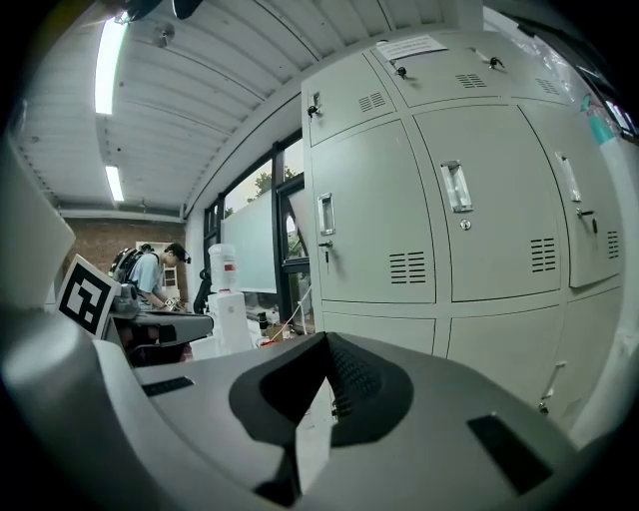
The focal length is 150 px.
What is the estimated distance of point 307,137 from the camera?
0.427 m

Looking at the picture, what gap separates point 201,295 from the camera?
6.578ft

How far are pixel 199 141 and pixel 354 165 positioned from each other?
2756 mm

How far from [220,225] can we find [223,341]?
7.666 feet

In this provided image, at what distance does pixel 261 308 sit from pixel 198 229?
9.530 ft

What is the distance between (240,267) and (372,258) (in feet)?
7.833

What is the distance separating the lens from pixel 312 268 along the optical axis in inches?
16.06

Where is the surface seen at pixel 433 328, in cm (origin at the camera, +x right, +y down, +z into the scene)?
(22.8, 14.5, 24.9)

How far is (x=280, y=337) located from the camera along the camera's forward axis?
127.2cm

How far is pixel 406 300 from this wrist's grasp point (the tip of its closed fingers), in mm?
255

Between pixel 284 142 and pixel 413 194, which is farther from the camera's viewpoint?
pixel 284 142

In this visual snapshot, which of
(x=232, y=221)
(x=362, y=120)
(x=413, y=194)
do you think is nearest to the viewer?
(x=413, y=194)

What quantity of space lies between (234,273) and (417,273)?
160.9cm

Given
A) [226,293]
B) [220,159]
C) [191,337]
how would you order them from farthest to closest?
[220,159]
[226,293]
[191,337]

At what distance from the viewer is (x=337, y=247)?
1.202ft

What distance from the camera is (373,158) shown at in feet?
1.029

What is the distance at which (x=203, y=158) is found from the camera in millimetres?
1939

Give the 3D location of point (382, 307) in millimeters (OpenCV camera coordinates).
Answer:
(134, 110, 308)

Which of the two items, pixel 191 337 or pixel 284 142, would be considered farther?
pixel 284 142

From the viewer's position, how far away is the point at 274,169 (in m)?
1.617

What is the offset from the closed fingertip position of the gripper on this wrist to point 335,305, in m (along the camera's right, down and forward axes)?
(0.044, 0.069, 0.263)

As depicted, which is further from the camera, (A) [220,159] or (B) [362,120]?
(A) [220,159]

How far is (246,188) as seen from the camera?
7.271 ft

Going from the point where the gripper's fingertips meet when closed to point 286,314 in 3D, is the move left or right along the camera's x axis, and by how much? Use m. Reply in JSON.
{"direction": "left", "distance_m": 0.382}

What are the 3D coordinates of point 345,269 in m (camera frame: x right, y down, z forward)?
(0.059, 0.030, 0.356)

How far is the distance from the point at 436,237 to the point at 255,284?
2.139 m

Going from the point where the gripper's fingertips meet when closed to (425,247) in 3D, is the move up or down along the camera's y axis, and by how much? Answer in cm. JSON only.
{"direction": "up", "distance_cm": 7.3}
